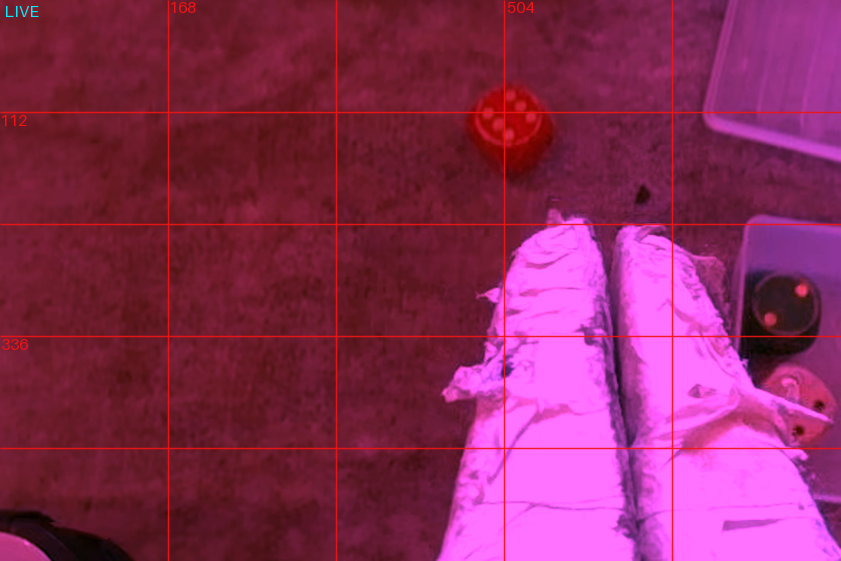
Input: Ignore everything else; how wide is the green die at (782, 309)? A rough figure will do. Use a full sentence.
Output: The real width of the green die at (782, 309) is roughly 5 centimetres.
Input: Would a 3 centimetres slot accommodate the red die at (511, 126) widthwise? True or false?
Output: false
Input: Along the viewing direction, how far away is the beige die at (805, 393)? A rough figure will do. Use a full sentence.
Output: The camera is separated from the beige die at (805, 393) by 61 centimetres.
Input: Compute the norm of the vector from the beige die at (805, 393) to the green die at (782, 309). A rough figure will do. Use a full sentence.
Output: In the real scene, the beige die at (805, 393) and the green die at (782, 309) are separated by 6 centimetres, point to point.
